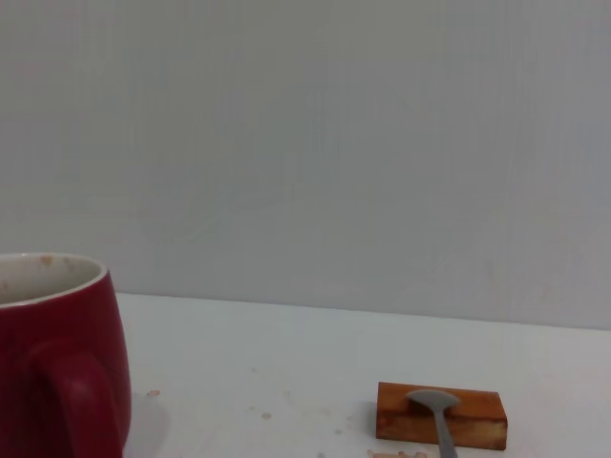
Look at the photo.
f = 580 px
Looking at this photo, what's the depth of the surface at x=278, y=291 in centimeters? Reply in plain English. The depth is 46.4 cm.
distance from camera to the red cup @ x=58, y=363 in centimeters? Reply in plain English. It's 19.7 cm away.
Please tell me the depth of the orange-brown block @ x=476, y=420 as seen from the camera. Measure in centimeters. Reply in plain English. I'd say 27.1 cm.
Work out how far the surface at x=33, y=249 is from the camera's viewpoint. Measure in centimeters. Reply in plain English. Somewhere near 49.0 cm.
